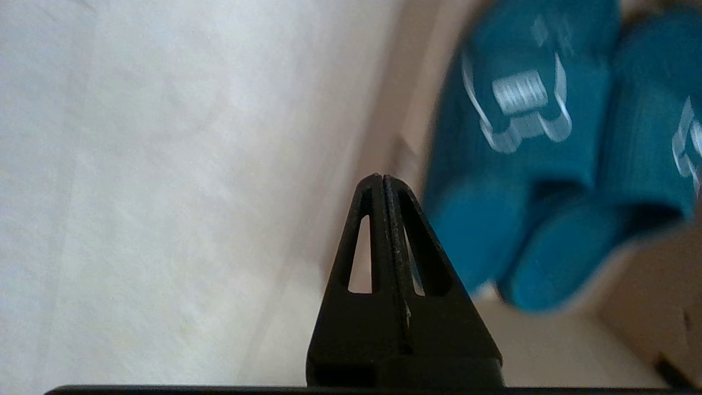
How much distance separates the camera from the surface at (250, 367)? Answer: 39.8cm.
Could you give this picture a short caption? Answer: Black gripper beside blue slides in a box
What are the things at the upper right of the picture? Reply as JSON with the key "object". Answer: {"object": "blue slide sandals"}
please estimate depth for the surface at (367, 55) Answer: 28.6cm.
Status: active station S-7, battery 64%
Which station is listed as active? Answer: The active station is S-7.
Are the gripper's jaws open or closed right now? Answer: The jaws look closed, with their tips together.
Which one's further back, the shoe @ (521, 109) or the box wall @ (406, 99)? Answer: The box wall.
